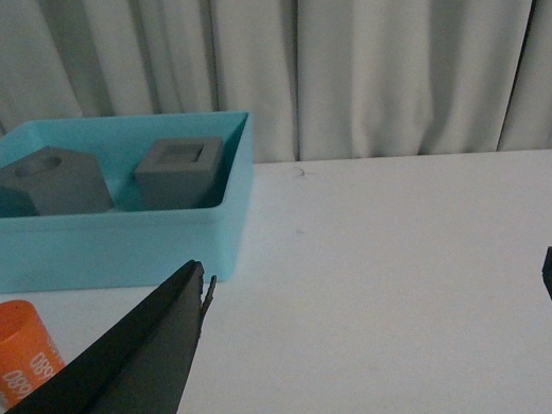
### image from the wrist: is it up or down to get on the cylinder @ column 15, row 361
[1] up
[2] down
[2] down

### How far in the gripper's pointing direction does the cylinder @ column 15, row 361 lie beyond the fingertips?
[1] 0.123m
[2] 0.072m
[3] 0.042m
[1] 0.123m

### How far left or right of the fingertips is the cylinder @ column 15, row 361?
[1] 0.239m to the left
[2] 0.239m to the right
[1] 0.239m to the left

